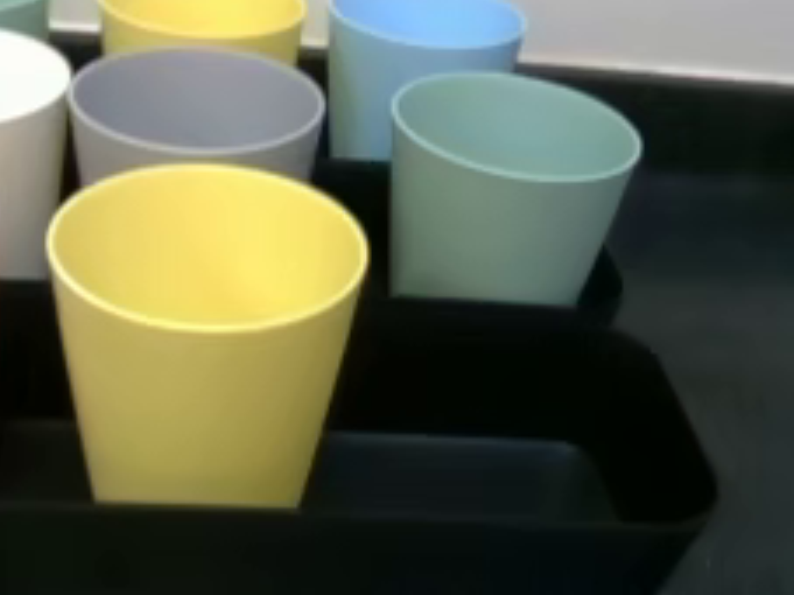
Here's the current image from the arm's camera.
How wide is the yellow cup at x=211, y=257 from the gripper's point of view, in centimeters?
approximately 6 centimeters
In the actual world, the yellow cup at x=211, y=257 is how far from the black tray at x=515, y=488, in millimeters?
approximately 115 millimeters
